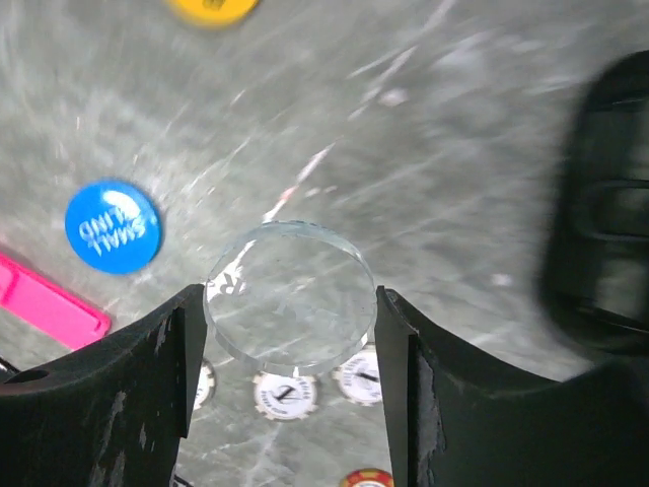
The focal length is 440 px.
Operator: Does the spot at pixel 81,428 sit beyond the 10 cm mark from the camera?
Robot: No
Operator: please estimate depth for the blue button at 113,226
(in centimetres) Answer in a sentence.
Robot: From where the picture was taken, the blue button at 113,226 is about 22.5 cm away.
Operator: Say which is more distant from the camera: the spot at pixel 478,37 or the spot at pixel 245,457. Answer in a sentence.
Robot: Of the spot at pixel 478,37 and the spot at pixel 245,457, the one sitting further away is the spot at pixel 245,457.
